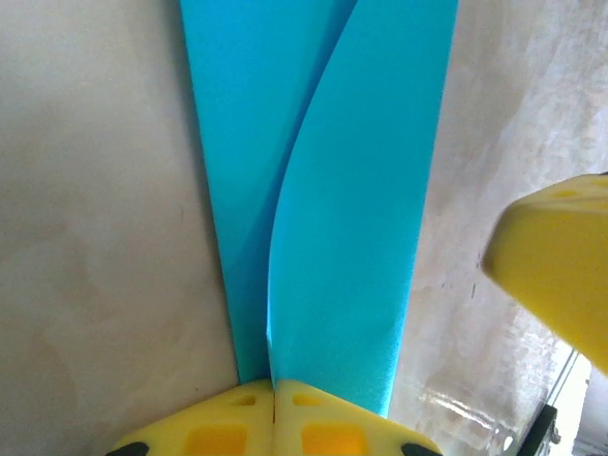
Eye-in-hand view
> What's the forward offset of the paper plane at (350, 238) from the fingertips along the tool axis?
0.011 m
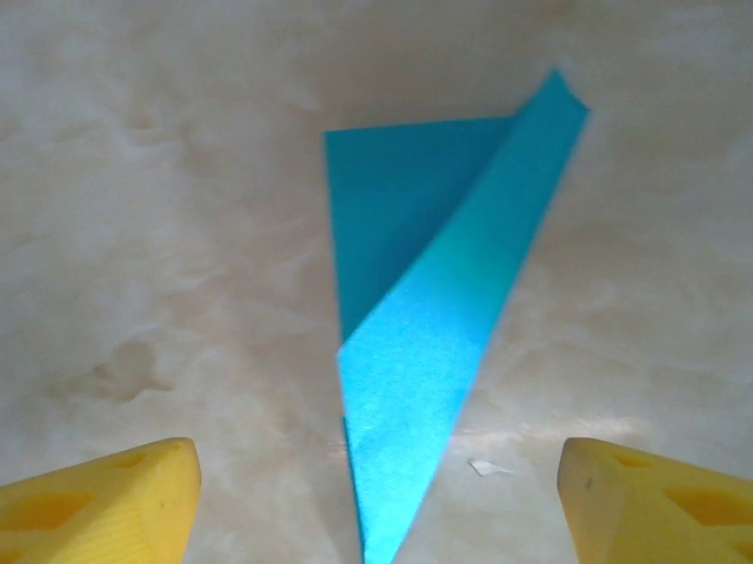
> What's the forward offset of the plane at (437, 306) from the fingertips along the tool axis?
0.065 m
